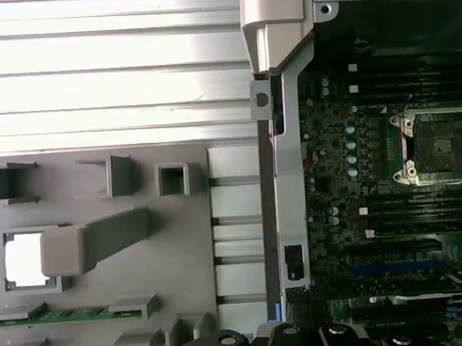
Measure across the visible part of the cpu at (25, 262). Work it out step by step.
Actual size ≈ 5.1 cm
Edge pixels: (23, 233), (28, 286)
Apparent size = √((28 − 23)² + (286 − 233)²) = 53 px
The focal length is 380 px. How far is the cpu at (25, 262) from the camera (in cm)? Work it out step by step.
Depth = focal length × actual size ÷ apparent size = 380 × 5.1 ÷ 53 = 36.6 cm
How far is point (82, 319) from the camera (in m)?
0.344
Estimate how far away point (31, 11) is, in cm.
38.2
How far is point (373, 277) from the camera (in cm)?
33.3
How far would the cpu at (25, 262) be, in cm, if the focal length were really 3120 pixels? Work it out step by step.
Depth = focal length × actual size ÷ apparent size = 3120 × 5.1 ÷ 53 = 300.2 cm
